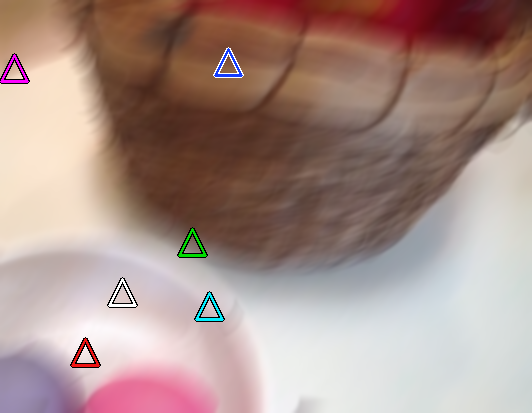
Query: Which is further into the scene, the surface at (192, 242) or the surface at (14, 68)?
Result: The surface at (14, 68).
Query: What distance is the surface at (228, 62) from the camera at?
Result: 158 millimeters.
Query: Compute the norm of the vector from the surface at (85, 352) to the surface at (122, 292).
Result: 31 millimeters.
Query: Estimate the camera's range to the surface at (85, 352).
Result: 180 millimeters.
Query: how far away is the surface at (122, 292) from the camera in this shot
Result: 185 millimeters.
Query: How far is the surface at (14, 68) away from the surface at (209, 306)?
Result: 2151 millimeters.
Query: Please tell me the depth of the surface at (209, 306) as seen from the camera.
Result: 167 millimeters.
